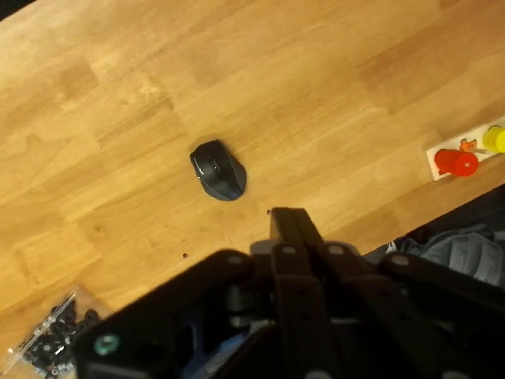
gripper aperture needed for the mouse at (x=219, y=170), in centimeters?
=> ~7 cm
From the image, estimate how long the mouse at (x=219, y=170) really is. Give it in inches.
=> ~4 in
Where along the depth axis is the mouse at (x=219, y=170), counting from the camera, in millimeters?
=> ~595 mm
